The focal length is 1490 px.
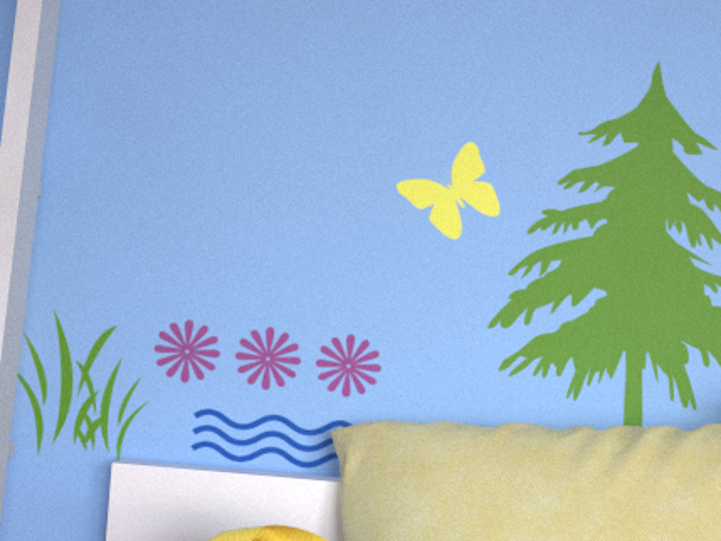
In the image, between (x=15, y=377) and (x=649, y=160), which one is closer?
(x=15, y=377)

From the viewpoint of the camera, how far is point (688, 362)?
70.0 inches

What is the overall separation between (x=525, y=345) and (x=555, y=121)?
0.27 metres

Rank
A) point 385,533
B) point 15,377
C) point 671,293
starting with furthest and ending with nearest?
point 671,293 > point 15,377 > point 385,533

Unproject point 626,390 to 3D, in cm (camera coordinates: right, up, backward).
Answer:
(32, -14, -178)

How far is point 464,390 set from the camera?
1.79 m

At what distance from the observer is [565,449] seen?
155 centimetres

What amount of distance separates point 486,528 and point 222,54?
0.68m

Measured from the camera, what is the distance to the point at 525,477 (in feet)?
4.98

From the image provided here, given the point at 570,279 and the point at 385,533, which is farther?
the point at 570,279

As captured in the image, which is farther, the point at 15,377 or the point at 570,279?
the point at 570,279

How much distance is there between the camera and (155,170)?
1.81 metres

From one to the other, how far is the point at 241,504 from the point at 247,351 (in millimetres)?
194

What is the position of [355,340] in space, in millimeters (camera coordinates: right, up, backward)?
(-6, -84, -1795)

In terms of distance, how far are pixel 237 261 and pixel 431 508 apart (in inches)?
17.2

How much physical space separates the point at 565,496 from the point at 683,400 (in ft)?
1.15

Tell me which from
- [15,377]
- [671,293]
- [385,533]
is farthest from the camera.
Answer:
[671,293]

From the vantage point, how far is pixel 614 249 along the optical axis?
5.86 feet

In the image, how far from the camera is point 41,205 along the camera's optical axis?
182 centimetres

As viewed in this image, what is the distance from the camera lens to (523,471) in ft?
5.01

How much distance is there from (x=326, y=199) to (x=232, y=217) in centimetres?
11

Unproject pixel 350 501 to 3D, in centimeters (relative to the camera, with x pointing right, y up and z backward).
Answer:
(-1, -25, -163)

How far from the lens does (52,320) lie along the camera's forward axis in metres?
1.81
